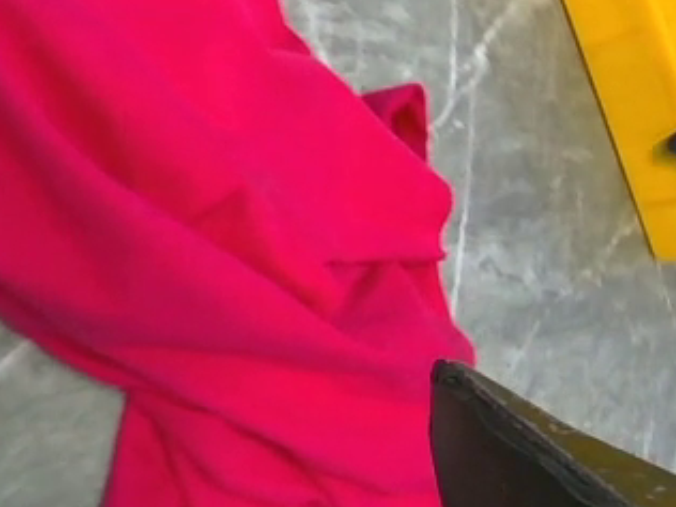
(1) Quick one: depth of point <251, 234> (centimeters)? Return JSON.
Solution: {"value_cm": 29.6}
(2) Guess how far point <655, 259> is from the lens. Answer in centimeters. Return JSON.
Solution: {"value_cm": 66.8}
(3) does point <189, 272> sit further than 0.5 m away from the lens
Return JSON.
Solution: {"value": false}
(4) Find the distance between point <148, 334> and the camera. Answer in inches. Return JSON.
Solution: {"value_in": 11.2}
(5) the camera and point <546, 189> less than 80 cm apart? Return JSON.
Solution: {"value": true}
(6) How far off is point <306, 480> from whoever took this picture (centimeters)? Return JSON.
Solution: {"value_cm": 34.0}
